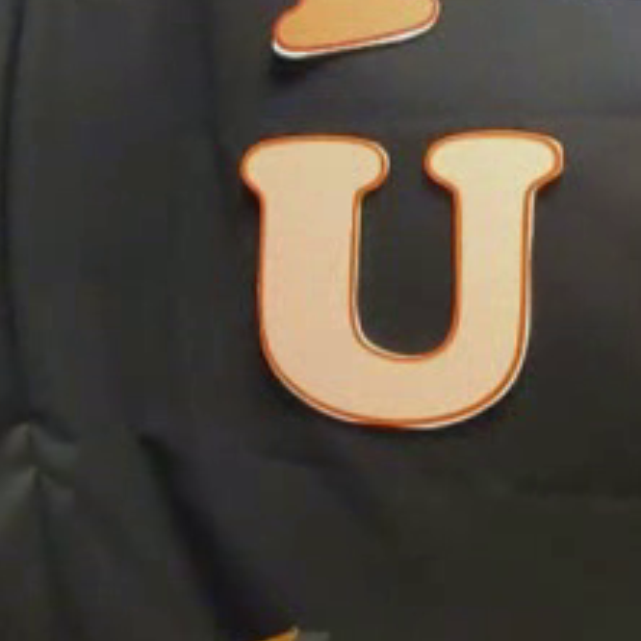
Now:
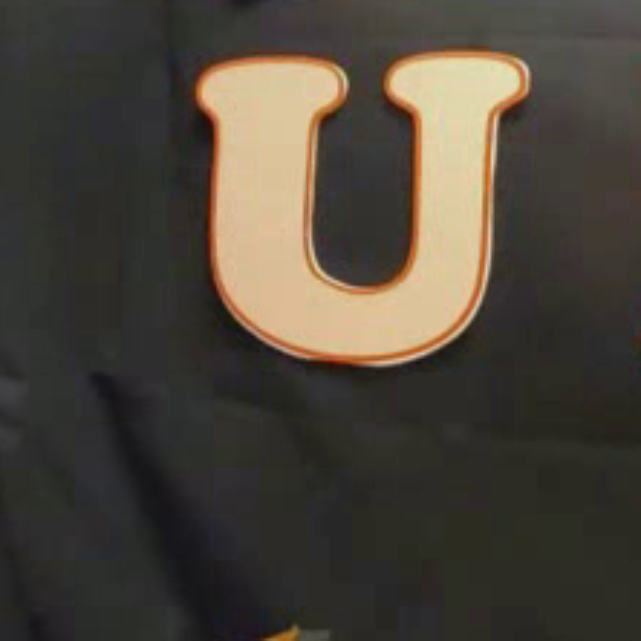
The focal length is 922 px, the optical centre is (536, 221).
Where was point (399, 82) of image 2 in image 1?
[439, 161]
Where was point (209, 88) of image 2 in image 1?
[254, 165]
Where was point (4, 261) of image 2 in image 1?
[56, 328]
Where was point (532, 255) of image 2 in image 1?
[569, 324]
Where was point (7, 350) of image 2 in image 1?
[58, 414]
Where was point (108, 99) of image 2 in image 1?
[153, 172]
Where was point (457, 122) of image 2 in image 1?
[495, 199]
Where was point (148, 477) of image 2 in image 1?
[198, 534]
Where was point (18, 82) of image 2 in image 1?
[65, 154]
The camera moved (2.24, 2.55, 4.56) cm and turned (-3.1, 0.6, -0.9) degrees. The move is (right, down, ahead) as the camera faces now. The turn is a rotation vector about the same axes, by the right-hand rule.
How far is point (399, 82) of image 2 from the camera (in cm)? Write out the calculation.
Same point in image 1: (439, 161)
Lens distortion: too large to triangulate
Depth by eye ≈ 79.6 cm
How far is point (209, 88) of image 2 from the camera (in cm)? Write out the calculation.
Same point in image 1: (254, 165)
Lens distortion: too large to triangulate
Depth by eye ≈ 82.0 cm
